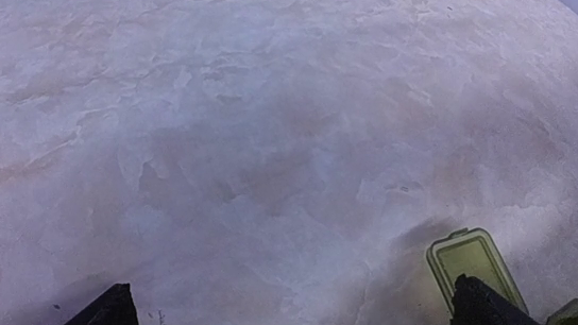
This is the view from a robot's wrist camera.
Query: How far is the lid at (470,253) displaced sideways from the gripper fingers? In mm, please.
Result: right: 60
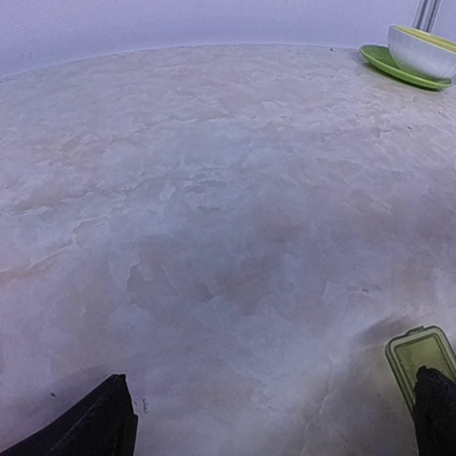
Query: How far is the lid at (425,346) displaced sideways from the gripper fingers? In mm, please.
Result: right: 58
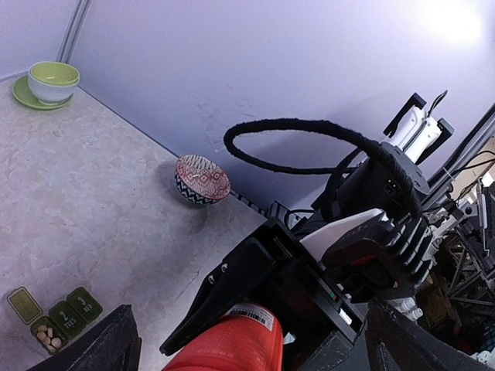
Query: How far is the lid at (28,309) displaced sideways from the gripper fingers? In mm, please.
Result: left: 240
